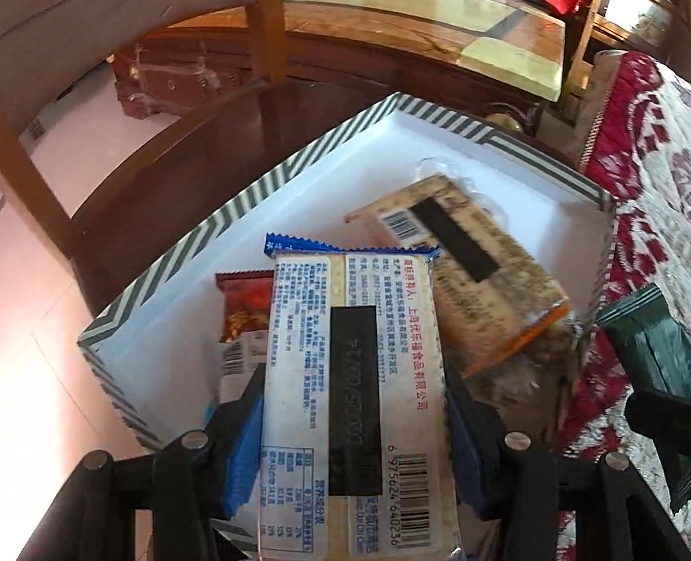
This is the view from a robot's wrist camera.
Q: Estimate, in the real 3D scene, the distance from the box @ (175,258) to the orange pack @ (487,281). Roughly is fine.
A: approx. 17 cm
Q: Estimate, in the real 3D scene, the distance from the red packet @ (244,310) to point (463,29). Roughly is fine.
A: approx. 66 cm
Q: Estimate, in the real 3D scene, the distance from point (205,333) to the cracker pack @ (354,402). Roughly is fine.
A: approx. 13 cm
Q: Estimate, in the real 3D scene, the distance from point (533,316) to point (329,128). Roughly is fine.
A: approx. 27 cm
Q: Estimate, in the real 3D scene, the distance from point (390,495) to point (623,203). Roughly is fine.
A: approx. 39 cm
